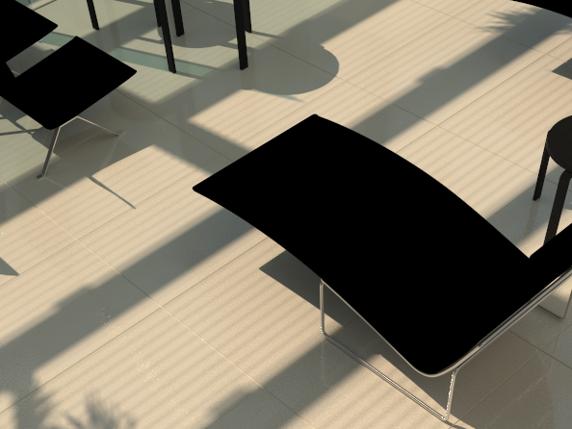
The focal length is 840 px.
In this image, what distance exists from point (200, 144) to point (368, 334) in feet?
6.63

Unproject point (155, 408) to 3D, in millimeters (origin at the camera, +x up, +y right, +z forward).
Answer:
(-934, -642, 4032)

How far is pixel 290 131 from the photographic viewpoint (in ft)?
16.4

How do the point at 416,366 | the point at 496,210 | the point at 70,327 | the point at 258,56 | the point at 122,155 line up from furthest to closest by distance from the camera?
the point at 258,56 > the point at 122,155 > the point at 496,210 > the point at 70,327 > the point at 416,366

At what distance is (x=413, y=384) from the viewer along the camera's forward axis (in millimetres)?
4071

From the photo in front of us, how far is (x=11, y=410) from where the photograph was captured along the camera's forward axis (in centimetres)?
407

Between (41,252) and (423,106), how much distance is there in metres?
2.68

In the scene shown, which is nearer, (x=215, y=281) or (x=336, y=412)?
(x=336, y=412)

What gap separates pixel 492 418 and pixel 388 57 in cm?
328

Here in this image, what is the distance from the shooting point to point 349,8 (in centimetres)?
705

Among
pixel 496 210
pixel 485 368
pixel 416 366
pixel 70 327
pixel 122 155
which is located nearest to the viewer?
pixel 416 366

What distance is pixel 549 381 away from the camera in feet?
13.3

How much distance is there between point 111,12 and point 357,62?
2149mm

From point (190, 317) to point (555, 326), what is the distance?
6.21 feet

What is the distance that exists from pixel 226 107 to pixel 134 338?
2.18 metres

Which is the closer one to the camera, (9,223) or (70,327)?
(70,327)

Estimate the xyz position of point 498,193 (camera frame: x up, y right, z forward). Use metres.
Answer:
(0.10, 1.25, 5.18)

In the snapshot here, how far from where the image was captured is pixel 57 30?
7.10 m

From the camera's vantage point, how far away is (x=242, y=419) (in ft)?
12.9

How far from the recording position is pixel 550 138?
4.69 metres

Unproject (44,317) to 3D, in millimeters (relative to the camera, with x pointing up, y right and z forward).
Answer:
(-552, -1325, 4577)

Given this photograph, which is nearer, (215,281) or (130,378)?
(130,378)

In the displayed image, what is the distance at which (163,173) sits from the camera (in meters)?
5.54
